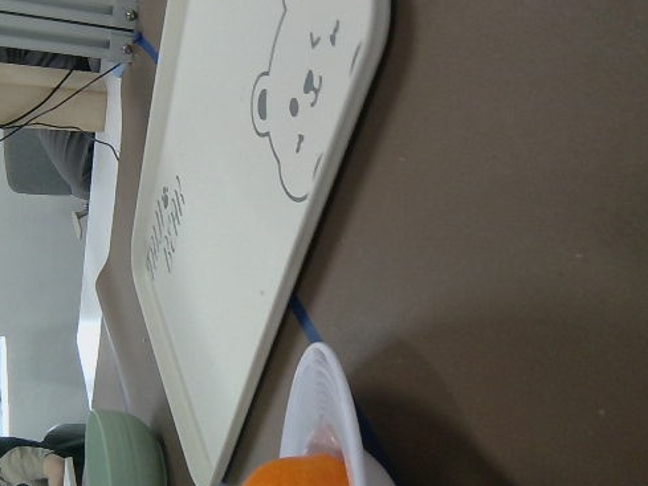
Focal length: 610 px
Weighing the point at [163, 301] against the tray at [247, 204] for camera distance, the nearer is the tray at [247, 204].
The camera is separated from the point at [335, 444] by 0.224 meters.
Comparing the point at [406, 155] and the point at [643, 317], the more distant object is the point at [406, 155].
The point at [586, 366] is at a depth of 0.172 meters.
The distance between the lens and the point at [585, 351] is 0.172 meters.
